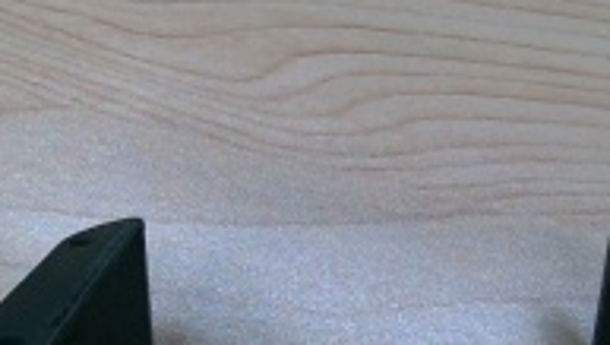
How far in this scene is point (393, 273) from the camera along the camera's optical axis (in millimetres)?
110

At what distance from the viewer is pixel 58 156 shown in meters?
0.124

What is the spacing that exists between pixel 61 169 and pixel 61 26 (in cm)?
3.5

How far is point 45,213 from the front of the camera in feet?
0.384

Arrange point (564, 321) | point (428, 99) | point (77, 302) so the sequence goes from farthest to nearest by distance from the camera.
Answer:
point (428, 99), point (564, 321), point (77, 302)

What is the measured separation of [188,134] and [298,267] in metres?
0.034

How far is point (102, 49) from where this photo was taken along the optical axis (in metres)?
0.138

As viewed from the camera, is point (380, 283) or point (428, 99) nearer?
point (380, 283)

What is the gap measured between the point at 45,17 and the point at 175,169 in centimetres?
4.8

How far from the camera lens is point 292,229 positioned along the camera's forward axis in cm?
11.5

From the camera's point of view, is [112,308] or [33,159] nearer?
[112,308]

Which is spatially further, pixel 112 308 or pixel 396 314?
pixel 396 314

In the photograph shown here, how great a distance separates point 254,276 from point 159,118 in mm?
37

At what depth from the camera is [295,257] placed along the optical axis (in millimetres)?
112

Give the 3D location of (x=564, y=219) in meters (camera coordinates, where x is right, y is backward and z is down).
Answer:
(0.044, -0.115, 0.008)

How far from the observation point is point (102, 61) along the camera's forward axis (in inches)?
5.35

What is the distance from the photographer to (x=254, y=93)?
0.429 ft

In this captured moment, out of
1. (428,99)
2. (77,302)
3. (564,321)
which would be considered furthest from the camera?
(428,99)

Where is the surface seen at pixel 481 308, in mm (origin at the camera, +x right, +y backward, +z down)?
(28, -106, 21)

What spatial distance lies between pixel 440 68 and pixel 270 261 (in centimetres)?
5.2

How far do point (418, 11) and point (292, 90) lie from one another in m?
0.033

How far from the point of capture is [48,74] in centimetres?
13.4

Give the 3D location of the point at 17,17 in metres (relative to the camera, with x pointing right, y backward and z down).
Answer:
(-0.059, -0.143, -0.031)
